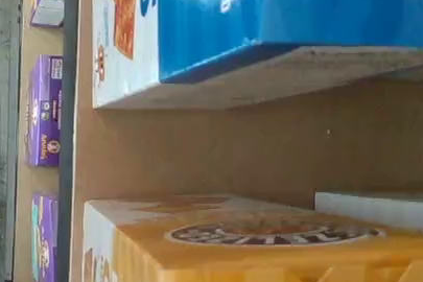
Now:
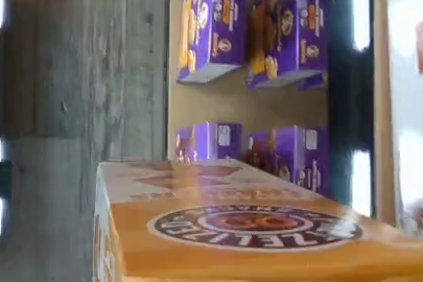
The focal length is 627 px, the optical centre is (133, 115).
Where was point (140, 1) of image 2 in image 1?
out of view
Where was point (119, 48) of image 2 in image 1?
out of view
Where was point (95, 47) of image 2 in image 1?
out of view
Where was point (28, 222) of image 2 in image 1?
out of view
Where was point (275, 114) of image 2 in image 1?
hidden
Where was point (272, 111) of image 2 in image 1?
hidden
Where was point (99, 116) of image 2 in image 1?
out of view
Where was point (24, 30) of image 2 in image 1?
out of view
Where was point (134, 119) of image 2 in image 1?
out of view
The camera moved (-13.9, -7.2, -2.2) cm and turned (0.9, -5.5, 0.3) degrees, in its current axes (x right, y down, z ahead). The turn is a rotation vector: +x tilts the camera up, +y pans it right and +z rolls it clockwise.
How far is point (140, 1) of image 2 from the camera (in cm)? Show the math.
Match in image 1: out of view, so can't triangulate
Depth ≈ 110.0 cm
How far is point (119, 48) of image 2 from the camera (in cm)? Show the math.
Match in image 1: out of view, so can't triangulate
Depth ≈ 108.9 cm
